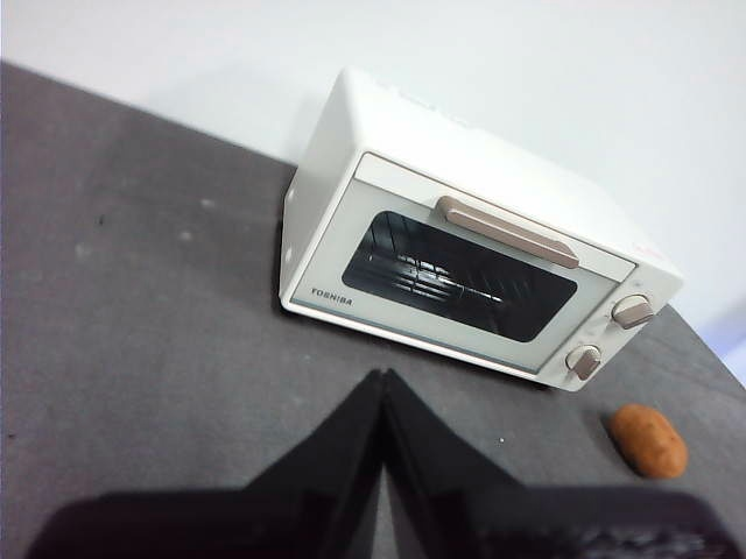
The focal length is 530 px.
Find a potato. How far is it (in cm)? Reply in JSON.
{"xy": [648, 441], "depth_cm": 57.9}
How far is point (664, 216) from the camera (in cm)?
93.9
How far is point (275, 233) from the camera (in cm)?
61.1
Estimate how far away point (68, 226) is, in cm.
46.5
